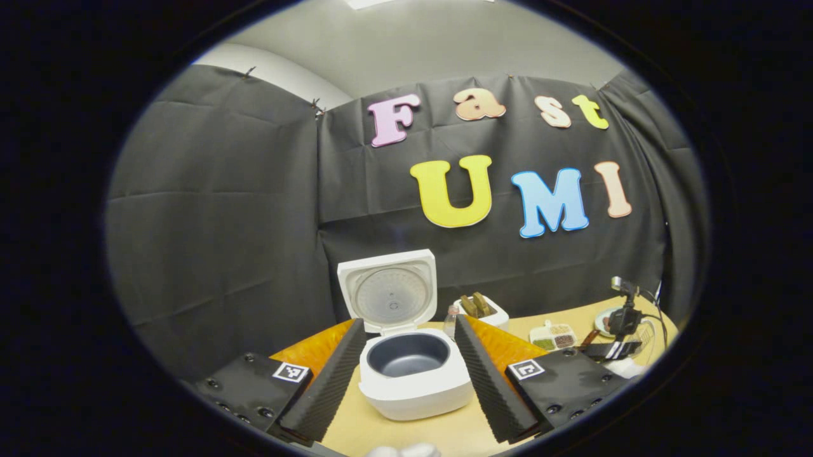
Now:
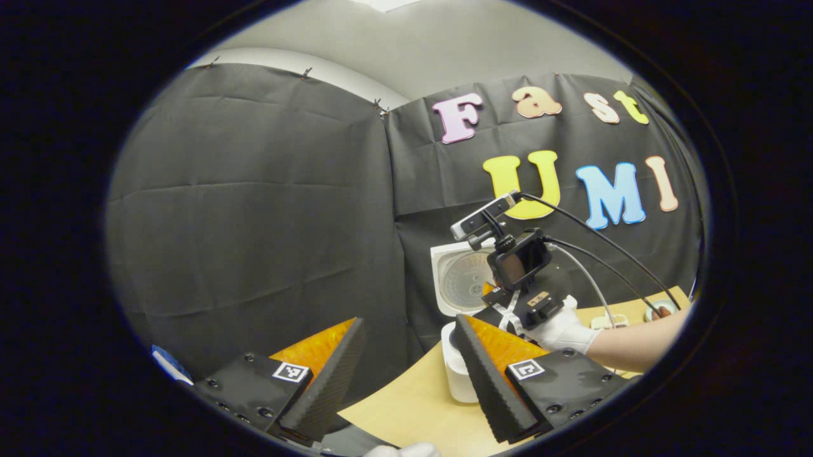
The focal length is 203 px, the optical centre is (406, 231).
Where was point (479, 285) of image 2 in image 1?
[396, 302]
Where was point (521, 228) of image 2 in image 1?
[448, 237]
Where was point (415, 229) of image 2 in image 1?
[340, 237]
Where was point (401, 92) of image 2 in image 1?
[347, 91]
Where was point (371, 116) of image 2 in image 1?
[304, 117]
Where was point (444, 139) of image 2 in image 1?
[374, 143]
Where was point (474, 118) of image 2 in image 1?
[408, 120]
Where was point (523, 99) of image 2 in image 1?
[465, 101]
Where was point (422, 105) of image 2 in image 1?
[358, 106]
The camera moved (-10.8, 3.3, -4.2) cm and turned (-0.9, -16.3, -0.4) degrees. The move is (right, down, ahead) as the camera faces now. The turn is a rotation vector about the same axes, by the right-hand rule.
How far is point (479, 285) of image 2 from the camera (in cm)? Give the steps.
Same point in image 1: (396, 302)
Lens distortion: too large to triangulate
Depth by eye: about 61.1 cm
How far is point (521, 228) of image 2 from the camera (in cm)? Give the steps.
Same point in image 1: (448, 237)
Lens distortion: too large to triangulate
Depth by eye: about 85.8 cm
